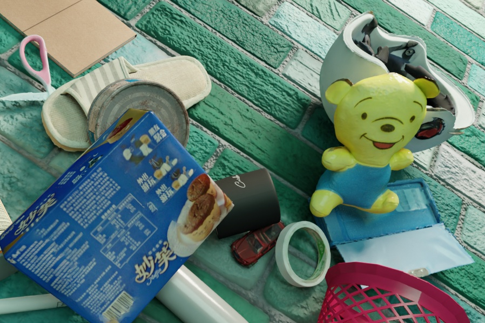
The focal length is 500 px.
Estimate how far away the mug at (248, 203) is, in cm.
69.2
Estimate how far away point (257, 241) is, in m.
0.68
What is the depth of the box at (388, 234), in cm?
78.2
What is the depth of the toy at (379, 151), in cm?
70.5
